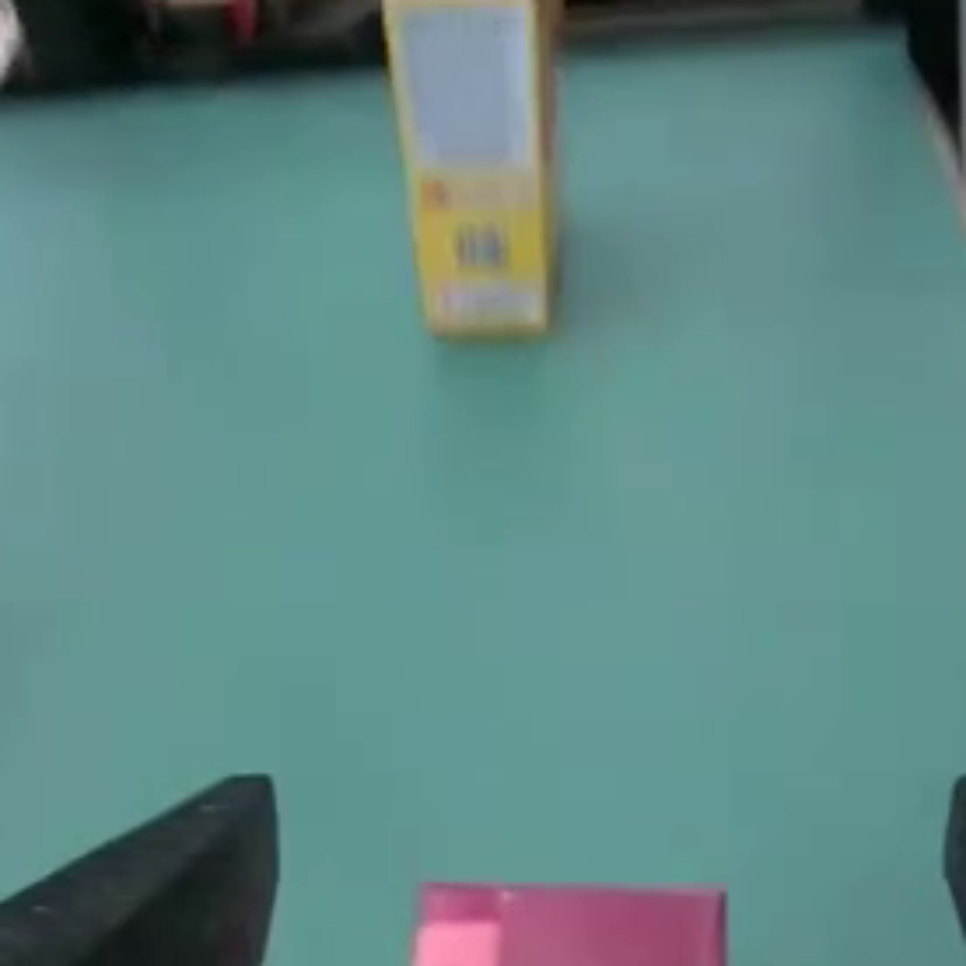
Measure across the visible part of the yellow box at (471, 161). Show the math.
Real span ≈ 4.3 cm
Endpoints: (407, 161), (551, 161)
Span in pixels = 551 - 407 = 144 px
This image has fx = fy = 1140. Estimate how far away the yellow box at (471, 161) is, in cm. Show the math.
Depth = focal length · real span / span in pixels = 1140 · 4.3 / 144 = 34.0 cm
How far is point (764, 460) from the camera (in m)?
0.352
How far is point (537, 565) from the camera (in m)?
0.334
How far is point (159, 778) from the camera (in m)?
0.300
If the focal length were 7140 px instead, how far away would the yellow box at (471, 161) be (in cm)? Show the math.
Depth = focal length · real span / span in pixels = 7140 · 4.3 / 144 = 213.2 cm
